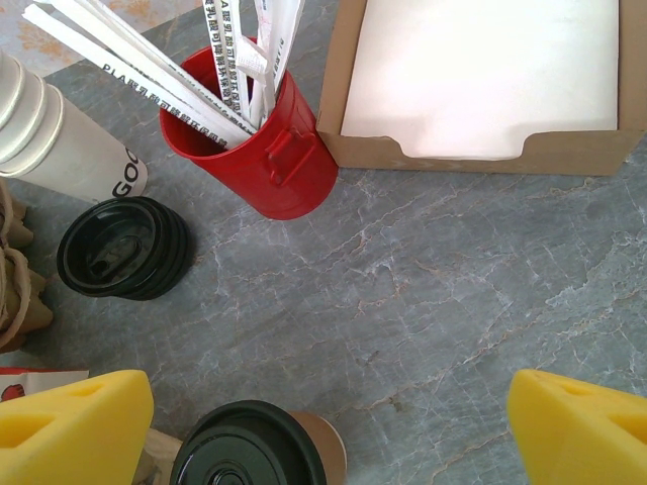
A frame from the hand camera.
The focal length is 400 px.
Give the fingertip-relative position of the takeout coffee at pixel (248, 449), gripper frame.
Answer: 1.6 inches left, 4.1 inches down and 2.4 inches forward.
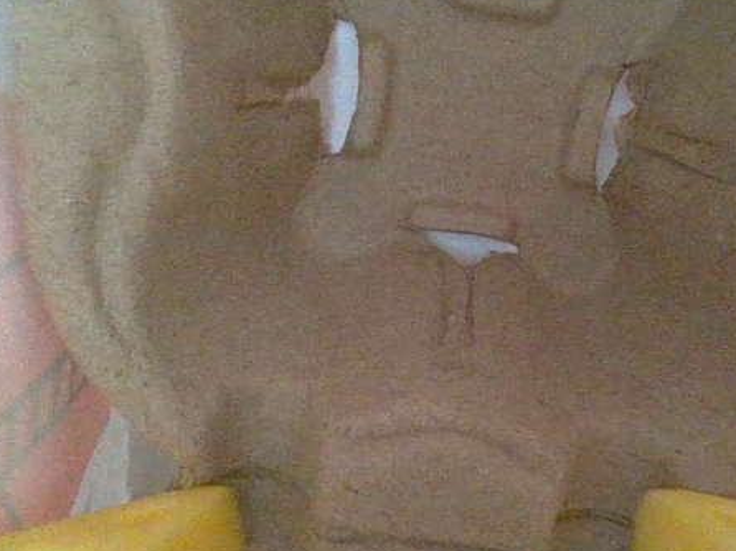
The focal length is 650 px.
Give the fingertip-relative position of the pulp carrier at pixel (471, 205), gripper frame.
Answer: 0.2 inches right, 1.3 inches up and 1.4 inches forward.
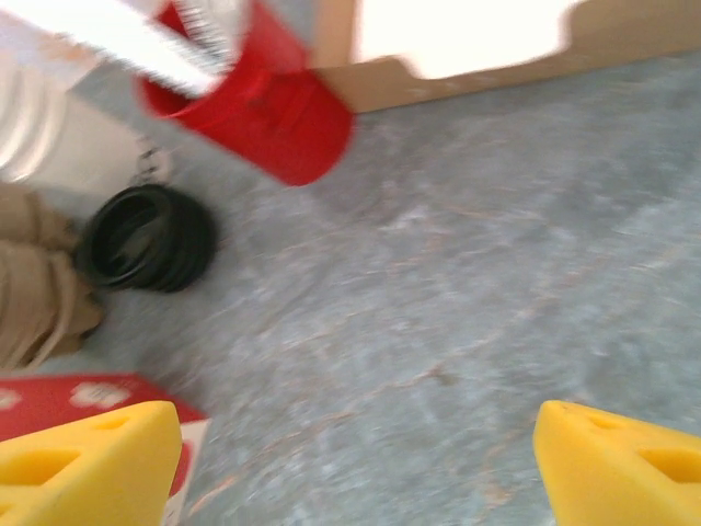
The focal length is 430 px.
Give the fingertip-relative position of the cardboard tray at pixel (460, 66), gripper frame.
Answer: 2.6 inches right, 2.5 inches up and 8.9 inches forward.
